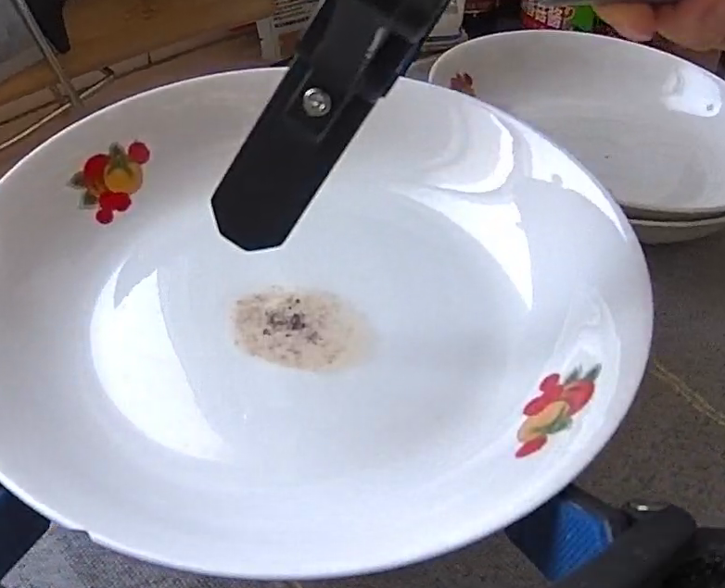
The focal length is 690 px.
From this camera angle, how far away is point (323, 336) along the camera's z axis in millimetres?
177

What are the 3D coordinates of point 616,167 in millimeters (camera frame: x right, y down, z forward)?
(131, -64, 335)

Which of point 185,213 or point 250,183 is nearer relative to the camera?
point 250,183

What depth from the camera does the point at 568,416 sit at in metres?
0.131

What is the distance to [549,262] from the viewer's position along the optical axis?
0.564 feet

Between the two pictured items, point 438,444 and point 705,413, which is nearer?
point 438,444

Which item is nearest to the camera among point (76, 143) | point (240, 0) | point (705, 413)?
point (76, 143)

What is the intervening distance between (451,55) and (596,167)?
0.306ft

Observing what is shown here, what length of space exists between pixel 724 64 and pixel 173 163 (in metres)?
0.440

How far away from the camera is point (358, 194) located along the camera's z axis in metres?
0.214

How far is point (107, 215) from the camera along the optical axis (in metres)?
0.191

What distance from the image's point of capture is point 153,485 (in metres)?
0.130

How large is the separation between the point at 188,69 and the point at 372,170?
260mm

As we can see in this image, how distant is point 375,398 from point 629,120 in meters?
0.279

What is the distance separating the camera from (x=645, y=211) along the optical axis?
0.252 meters

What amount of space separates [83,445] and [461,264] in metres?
0.109

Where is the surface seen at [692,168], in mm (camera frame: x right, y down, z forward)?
(177, -66, 335)

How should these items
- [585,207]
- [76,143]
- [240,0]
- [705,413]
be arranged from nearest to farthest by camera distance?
[585,207] → [76,143] → [705,413] → [240,0]

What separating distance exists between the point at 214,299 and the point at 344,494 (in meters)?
0.070

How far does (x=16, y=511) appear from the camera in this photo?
0.109 metres

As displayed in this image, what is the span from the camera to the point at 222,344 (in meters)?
0.172

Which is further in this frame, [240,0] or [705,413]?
[240,0]

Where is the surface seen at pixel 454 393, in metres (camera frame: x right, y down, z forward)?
(0.022, 0.023, 0.160)
